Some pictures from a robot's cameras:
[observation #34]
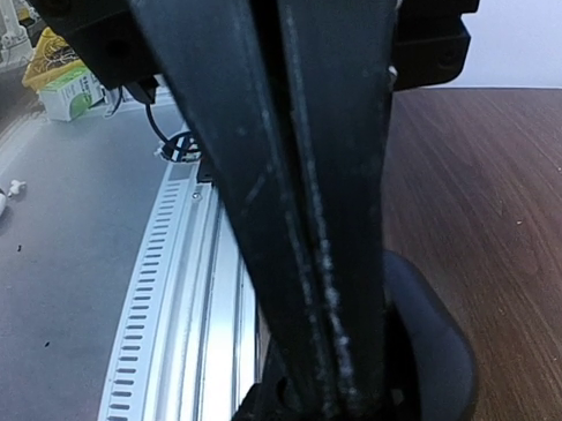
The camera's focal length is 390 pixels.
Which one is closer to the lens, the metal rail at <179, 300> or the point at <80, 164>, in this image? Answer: metal rail at <179, 300>
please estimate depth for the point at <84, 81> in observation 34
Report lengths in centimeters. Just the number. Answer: 68.4
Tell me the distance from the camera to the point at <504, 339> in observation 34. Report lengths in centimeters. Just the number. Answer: 28.2
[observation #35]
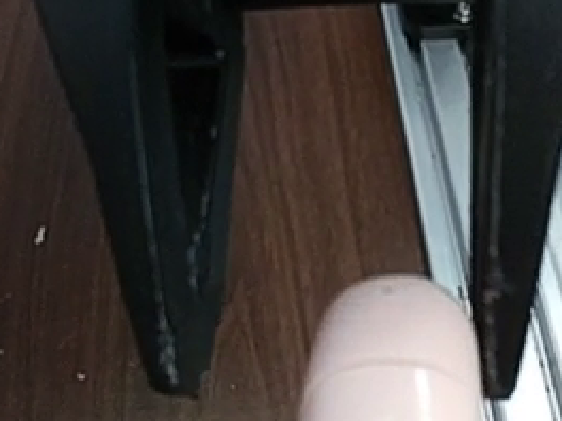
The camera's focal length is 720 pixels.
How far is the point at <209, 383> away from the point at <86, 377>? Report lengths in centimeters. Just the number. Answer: 5.5
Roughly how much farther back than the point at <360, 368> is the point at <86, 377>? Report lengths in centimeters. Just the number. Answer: 22.8
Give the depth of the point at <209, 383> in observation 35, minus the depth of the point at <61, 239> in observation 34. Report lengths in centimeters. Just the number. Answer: -13.0
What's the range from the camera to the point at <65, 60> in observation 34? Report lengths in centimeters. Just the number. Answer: 78.2
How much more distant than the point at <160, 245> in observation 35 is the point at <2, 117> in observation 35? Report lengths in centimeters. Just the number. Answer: 28.9
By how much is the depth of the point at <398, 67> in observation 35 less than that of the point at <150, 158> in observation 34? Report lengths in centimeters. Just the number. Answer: 15.4
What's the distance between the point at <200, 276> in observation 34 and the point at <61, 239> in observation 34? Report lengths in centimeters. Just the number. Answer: 20.1
